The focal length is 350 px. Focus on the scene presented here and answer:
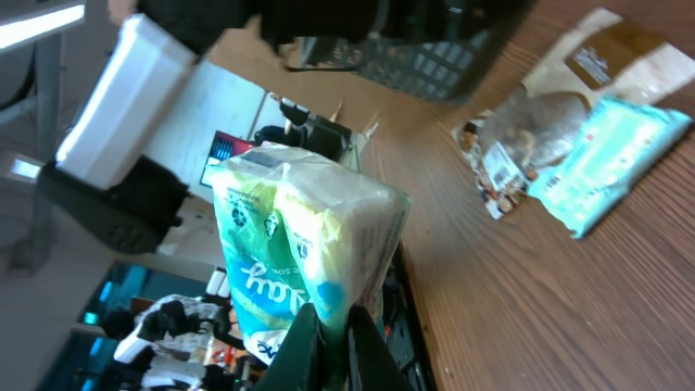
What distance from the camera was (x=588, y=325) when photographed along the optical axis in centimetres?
29.6

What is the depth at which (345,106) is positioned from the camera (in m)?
0.998

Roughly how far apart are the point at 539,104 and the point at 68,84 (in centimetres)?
443.5

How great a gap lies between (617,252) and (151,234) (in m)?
0.442

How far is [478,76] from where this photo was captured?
0.562 m

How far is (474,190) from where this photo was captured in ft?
1.661

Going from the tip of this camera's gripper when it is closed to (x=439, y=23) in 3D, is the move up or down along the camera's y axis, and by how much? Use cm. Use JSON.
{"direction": "up", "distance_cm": 16.8}

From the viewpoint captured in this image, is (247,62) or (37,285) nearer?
(247,62)

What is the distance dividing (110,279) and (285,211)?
16.516ft

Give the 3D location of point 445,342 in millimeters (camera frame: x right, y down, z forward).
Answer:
(130, 191, 450)

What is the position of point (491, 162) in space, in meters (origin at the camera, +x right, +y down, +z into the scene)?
(0.186, -0.040, 0.445)

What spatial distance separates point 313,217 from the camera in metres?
0.081

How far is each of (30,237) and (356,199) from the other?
528.3 centimetres

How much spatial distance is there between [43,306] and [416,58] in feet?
16.197

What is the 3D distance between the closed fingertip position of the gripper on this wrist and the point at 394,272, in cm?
52.8

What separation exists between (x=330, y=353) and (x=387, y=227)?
0.033 meters

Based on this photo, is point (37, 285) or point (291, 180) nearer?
point (291, 180)

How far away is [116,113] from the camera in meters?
0.309

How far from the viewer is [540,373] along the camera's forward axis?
0.321m

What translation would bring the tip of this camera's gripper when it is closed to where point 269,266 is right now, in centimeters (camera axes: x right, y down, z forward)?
(-2.1, -1.4, 0.8)

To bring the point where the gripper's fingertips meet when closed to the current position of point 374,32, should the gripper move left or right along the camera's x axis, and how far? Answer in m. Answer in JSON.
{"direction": "right", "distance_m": 0.025}

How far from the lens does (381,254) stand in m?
0.094

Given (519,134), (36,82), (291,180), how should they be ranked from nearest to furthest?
(291,180) → (519,134) → (36,82)

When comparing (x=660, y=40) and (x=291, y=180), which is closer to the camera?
(x=291, y=180)

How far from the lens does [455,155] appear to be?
0.582 m

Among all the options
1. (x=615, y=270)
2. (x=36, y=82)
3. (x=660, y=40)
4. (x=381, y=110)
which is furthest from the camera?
(x=36, y=82)

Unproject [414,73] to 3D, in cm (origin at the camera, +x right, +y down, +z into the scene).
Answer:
(11.1, -19.2, 56.0)
